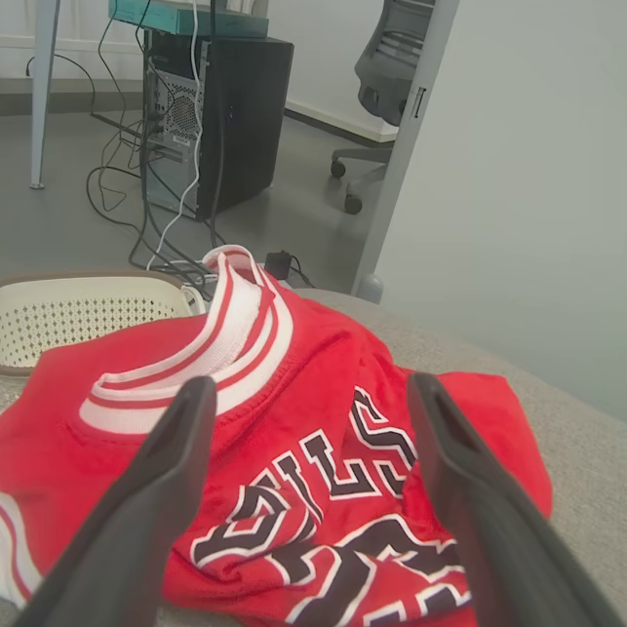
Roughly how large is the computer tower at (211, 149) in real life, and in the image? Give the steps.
True span ≈ 45.6 cm
Opposite edges: (207, 216), (219, 37)
Apparent span = √((219 - 207)² + (216 - 37)²) = 179 px
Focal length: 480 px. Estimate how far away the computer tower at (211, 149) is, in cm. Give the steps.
Depth = focal length × true span / apparent span = 480 × 45.6 / 179 = 122.3 cm
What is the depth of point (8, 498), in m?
0.18
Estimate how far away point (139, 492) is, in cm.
7.3
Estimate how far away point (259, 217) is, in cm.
159.7
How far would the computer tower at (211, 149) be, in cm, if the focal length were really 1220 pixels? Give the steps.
Depth = focal length × true span / apparent span = 1220 × 45.6 / 179 = 310.8 cm
